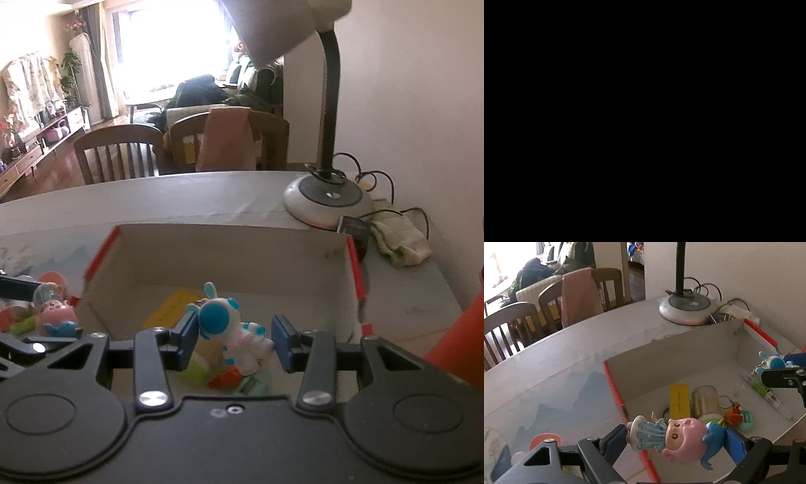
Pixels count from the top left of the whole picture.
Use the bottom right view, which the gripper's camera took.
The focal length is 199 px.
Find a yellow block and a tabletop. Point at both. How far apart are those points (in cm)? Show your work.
Yellow block: at (680, 399), depth ≈ 28.8 cm
Tabletop: at (545, 368), depth ≈ 38.9 cm
Difference across the image ≈ 31.3 cm
Depth difference = 38.9 - 28.8 = 10.1 cm
Total distance = sqrt(difference across the image^2 + depth difference^2) = sqrt(31.3^2 + 10.1^2) = 32.9 cm
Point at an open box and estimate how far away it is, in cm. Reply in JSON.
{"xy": [740, 342], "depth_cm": 38.0}
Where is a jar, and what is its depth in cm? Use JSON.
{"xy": [705, 399], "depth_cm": 29.9}
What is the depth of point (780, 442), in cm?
28.9
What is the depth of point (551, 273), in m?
1.474
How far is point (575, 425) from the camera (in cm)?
30.4
